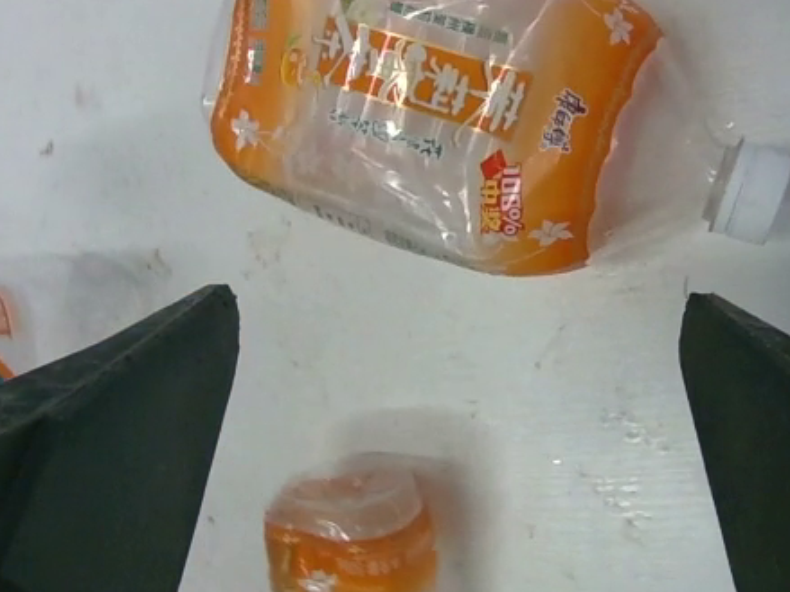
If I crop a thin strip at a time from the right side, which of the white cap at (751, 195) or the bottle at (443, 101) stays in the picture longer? the bottle
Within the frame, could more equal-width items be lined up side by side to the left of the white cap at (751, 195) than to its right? yes
